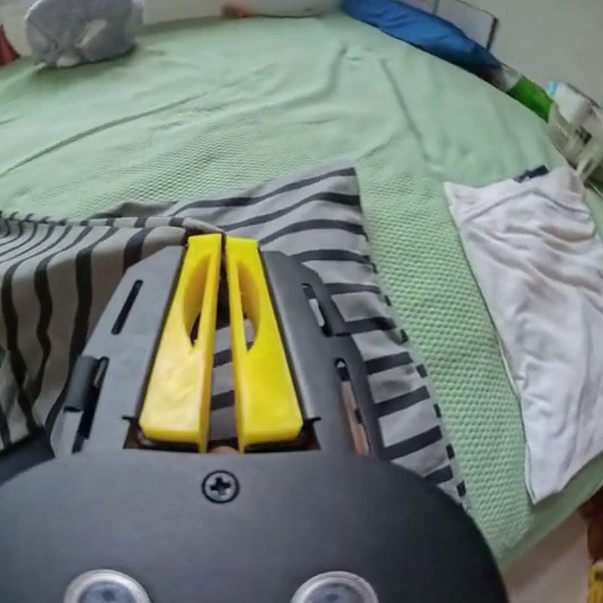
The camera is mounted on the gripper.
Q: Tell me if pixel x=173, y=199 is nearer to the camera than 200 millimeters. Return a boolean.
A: false
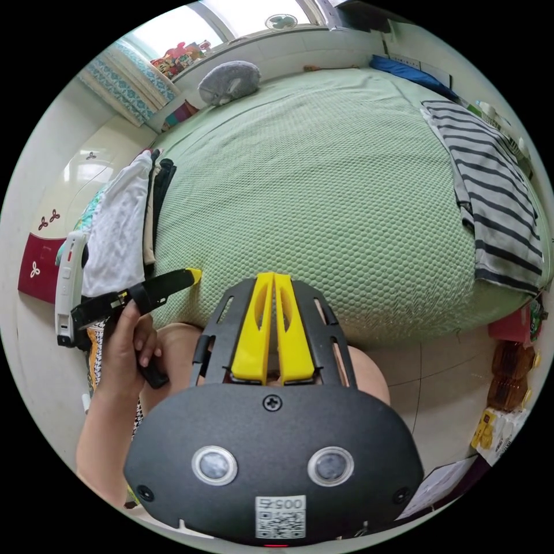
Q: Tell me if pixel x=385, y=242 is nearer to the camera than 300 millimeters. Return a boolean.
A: true
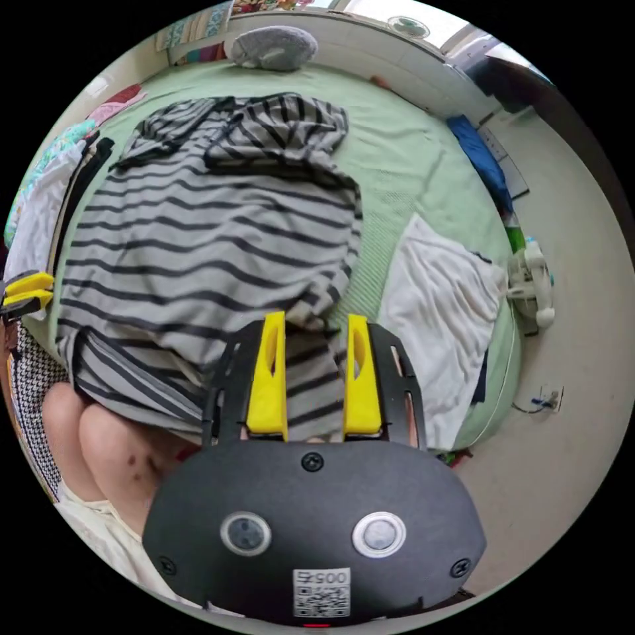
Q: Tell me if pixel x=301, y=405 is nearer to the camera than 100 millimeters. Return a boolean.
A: false
